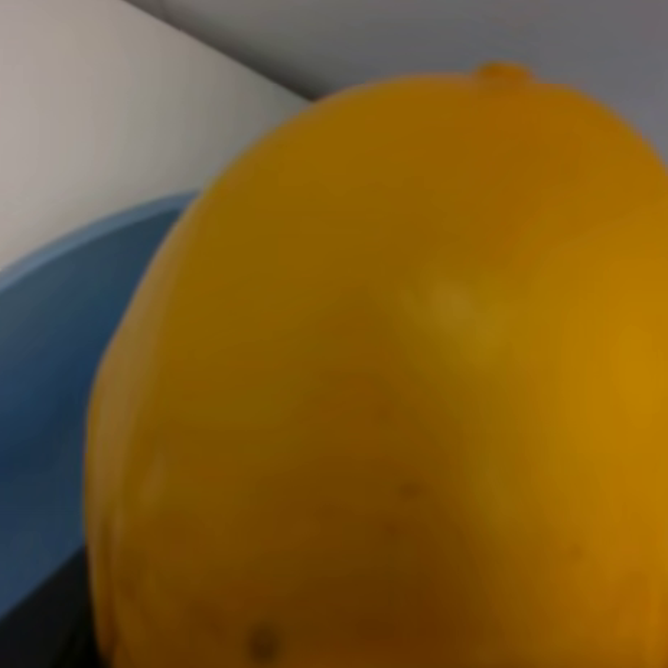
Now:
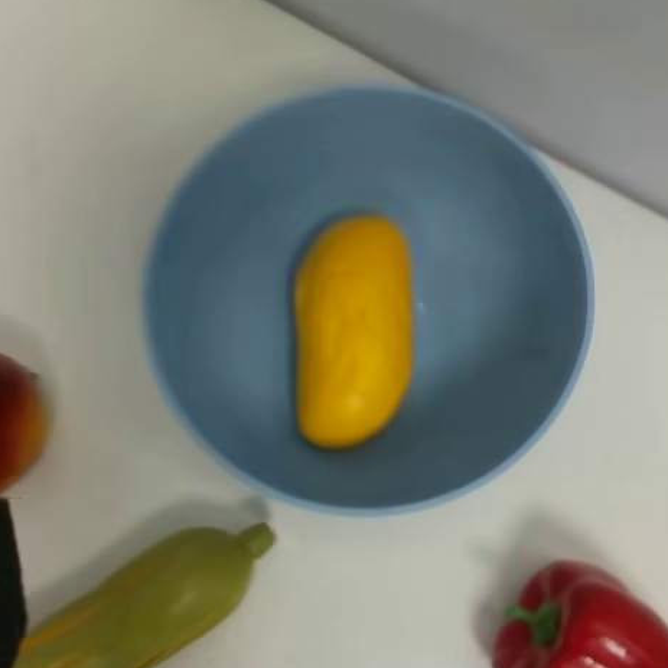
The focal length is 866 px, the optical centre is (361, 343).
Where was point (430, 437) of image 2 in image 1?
out of view
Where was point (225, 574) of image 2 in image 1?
out of view
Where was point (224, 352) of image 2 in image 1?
out of view
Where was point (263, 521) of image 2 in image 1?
out of view
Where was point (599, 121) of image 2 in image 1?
out of view
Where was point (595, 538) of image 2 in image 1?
out of view
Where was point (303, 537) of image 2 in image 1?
out of view
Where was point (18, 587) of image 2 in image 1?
on the gripper
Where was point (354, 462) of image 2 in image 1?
out of view
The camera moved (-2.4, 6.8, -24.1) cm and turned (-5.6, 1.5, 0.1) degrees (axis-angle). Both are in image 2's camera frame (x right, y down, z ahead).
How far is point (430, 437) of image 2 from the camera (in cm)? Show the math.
Match in image 1: out of view, so can't triangulate
Depth ≈ 40.1 cm
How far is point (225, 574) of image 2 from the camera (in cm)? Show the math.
Match in image 1: out of view, so can't triangulate
Depth ≈ 39.2 cm
